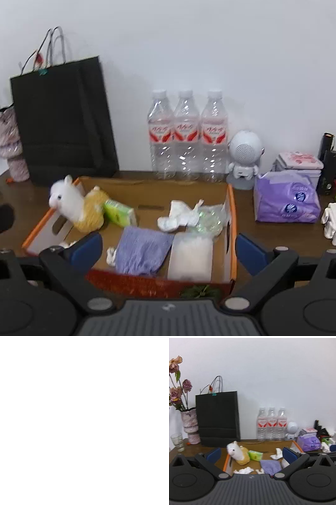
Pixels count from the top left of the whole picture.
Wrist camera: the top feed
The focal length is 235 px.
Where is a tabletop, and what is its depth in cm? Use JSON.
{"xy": [279, 236], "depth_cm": 39.5}
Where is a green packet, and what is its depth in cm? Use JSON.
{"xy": [118, 211], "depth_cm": 42.3}
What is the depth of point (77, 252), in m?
0.101
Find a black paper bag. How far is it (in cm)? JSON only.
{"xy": [62, 123], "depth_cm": 49.6}
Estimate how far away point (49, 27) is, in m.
0.472
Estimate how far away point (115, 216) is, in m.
0.436
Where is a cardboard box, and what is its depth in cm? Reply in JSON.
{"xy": [228, 205], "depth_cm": 39.9}
